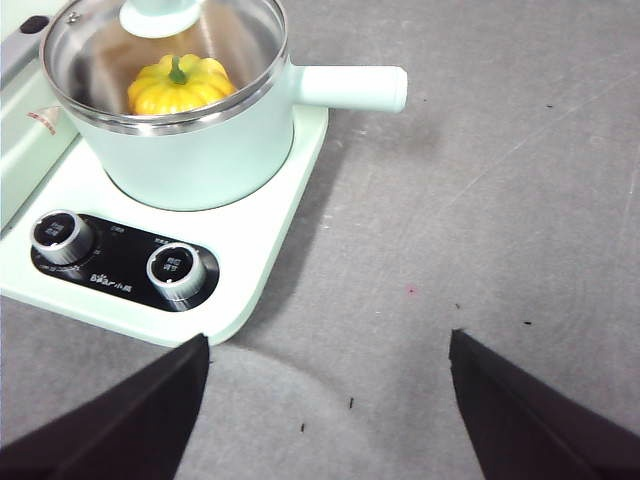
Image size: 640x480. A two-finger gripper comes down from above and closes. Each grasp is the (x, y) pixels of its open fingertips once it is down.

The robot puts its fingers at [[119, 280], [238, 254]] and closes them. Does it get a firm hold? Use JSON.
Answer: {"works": true}

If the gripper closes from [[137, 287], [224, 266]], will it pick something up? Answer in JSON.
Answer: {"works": true}

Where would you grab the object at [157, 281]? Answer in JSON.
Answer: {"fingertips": [[128, 283], [232, 268]]}

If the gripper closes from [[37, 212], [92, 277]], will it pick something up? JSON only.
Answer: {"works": true}

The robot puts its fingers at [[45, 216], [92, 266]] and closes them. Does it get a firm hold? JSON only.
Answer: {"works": true}

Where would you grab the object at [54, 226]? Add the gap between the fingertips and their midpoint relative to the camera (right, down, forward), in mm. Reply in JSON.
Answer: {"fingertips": [[48, 209], [90, 275]], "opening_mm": 69, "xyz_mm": [-179, 2, 312]}

